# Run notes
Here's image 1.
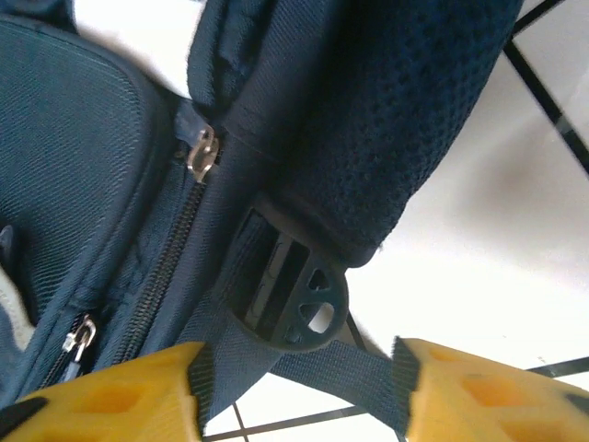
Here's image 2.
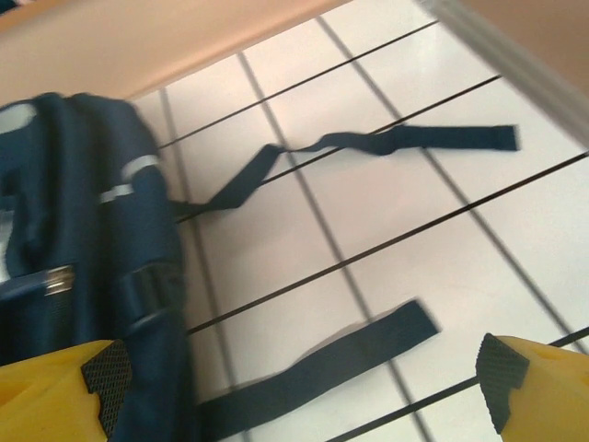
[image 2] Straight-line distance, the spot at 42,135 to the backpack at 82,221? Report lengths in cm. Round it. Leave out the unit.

10

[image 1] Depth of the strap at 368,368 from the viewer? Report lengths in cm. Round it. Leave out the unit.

15

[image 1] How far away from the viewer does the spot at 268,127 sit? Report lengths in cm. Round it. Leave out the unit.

9

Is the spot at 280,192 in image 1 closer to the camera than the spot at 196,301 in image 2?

Yes.

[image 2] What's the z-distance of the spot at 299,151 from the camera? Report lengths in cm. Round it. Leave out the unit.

32

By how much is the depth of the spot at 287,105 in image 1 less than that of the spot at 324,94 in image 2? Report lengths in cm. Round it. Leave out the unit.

26

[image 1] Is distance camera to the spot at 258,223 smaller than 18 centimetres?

Yes.

